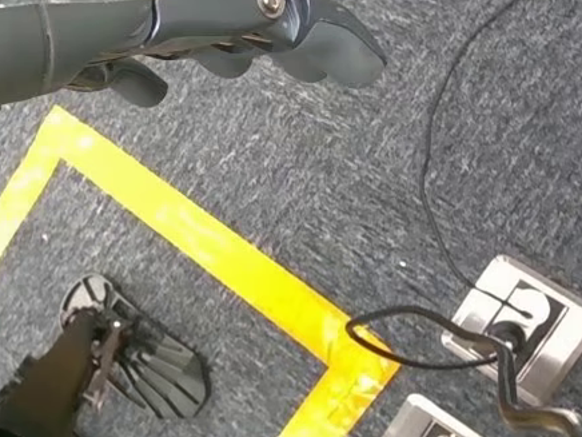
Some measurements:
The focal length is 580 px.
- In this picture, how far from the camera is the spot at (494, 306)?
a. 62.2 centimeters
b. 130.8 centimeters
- a.
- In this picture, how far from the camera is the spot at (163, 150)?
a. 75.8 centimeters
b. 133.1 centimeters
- a.
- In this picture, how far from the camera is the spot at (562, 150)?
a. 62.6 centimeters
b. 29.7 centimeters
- a.
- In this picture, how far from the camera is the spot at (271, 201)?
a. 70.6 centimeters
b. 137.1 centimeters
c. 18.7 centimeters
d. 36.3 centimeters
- a.
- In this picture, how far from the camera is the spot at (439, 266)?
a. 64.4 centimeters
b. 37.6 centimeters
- a.
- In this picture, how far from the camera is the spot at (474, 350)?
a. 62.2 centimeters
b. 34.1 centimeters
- a.
